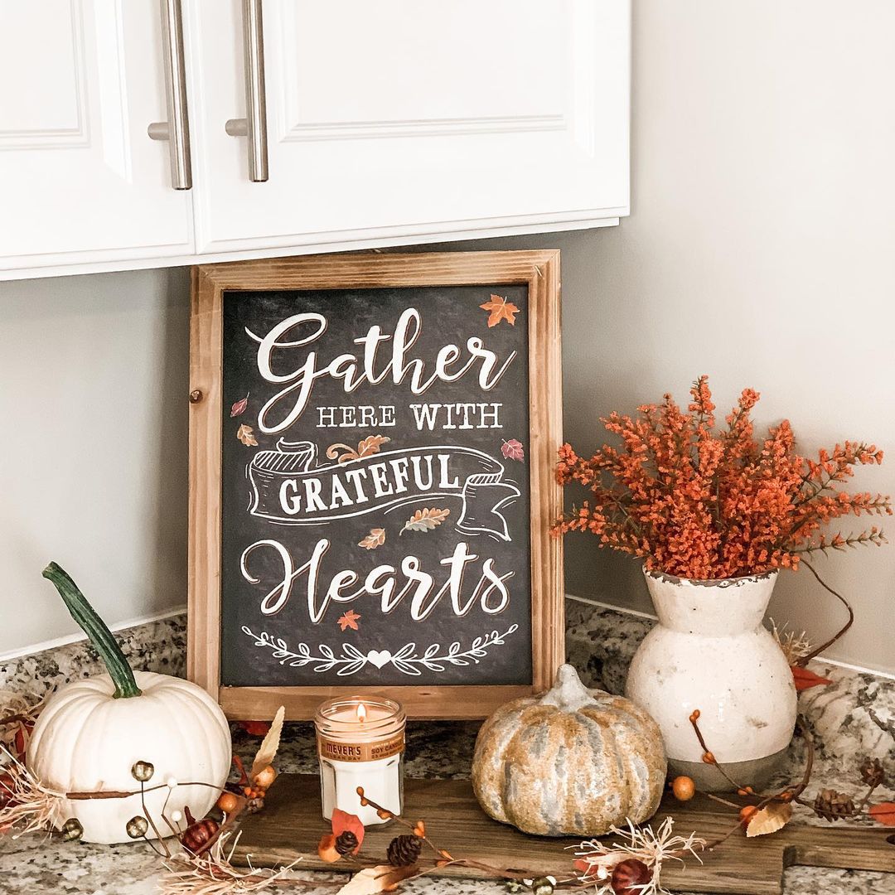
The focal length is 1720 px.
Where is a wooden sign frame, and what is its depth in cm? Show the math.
Pixel: (209, 465)
Endpoints: (312, 715), (409, 257)
Apparent span = sqrt((409 - 312)**2 + (715 - 257)**2) = 468 px
Real span ~ 42.3 cm
Distance = focal length * real span / apparent span = 1720 * 42.3 / 468 = 155.5 cm
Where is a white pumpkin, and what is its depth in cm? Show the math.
Pixel: (125, 737)
Endpoints: (45, 571), (168, 834)
Apparent span = sqrt((168 - 45)**2 + (834 - 571)**2) = 290 px
Real span ~ 23.8 cm
Distance = focal length * real span / apparent span = 1720 * 23.8 / 290 = 141.2 cm
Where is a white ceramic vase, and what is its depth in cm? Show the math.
Pixel: (716, 679)
Endpoints: (693, 582), (742, 784)
Apparent span = sqrt((742 - 693)**2 + (784 - 582)**2) = 208 px
Real span ~ 17.5 cm
Distance = focal length * real span / apparent span = 1720 * 17.5 / 208 = 144.7 cm
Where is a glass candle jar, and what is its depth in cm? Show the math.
Pixel: (360, 756)
Endpoints: (358, 696), (365, 826)
Apparent span = sqrt((365 - 358)**2 + (826 - 696)**2) = 130 px
Real span ~ 10.7 cm
Distance = focal length * real span / apparent span = 1720 * 10.7 / 130 = 141.6 cm
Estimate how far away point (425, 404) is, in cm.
156.6
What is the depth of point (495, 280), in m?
1.559
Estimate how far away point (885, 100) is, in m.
1.435
